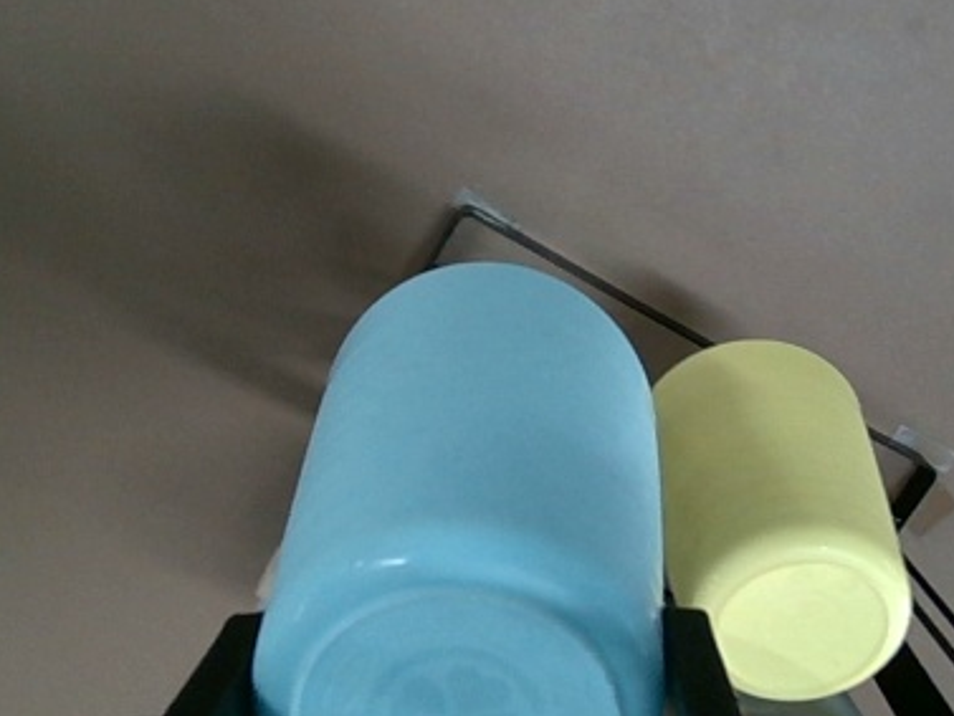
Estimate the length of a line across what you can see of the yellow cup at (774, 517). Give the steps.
True size ≈ 10.4 cm
Edge pixels: (736, 343), (813, 696)
Size in the image = √((813 − 736)² + (696 − 343)²) = 361 px
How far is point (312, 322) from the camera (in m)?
0.382
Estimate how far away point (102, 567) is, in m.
0.405
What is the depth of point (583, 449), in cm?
15.4
